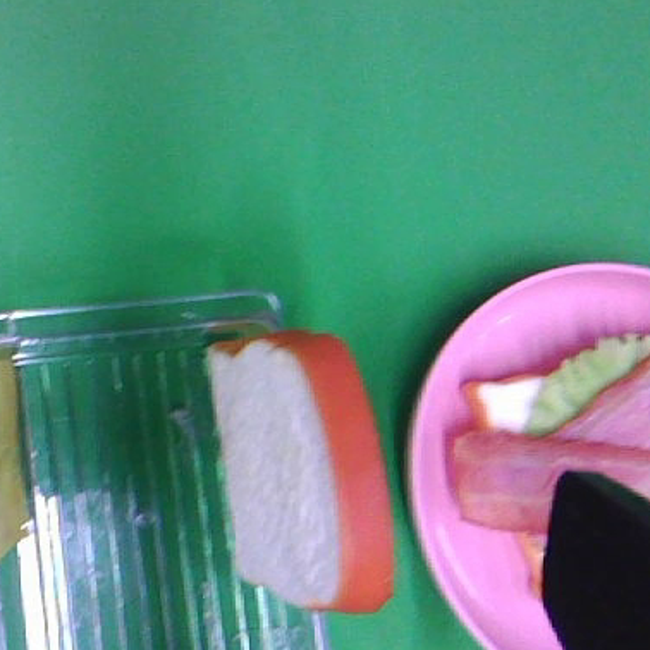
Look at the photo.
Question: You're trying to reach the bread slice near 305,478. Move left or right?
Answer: right

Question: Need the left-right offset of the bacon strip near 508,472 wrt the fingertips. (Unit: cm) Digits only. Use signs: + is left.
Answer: -14.1

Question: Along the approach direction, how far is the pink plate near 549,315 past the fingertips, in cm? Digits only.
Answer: 28.9

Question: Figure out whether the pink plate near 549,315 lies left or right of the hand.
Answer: right

